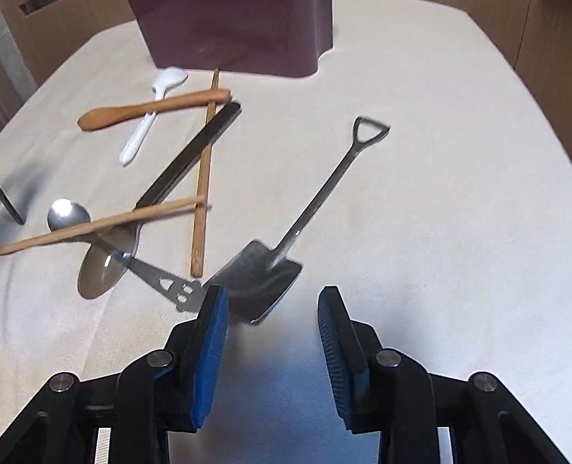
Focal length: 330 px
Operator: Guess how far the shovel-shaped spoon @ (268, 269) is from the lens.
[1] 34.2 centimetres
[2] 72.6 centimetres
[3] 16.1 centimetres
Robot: 3
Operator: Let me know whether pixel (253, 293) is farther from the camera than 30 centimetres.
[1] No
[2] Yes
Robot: 1
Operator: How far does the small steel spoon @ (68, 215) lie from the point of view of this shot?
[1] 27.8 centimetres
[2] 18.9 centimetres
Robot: 2
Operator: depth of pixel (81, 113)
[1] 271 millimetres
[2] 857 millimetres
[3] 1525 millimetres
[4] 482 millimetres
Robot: 1
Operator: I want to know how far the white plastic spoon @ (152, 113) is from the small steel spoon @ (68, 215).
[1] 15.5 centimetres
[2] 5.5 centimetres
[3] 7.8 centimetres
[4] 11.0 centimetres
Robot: 4
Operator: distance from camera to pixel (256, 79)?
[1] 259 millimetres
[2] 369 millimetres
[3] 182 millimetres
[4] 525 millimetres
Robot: 1
